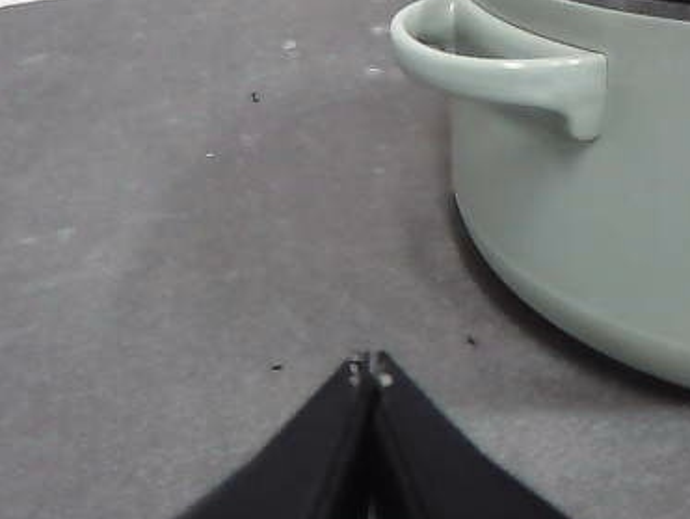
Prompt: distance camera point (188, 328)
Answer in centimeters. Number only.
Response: 33.7

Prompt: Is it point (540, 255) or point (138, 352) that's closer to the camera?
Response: point (540, 255)

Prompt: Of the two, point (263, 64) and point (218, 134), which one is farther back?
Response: point (263, 64)

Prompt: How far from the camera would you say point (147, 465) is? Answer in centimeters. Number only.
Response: 28.2

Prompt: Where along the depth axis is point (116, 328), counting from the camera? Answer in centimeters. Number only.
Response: 34.3

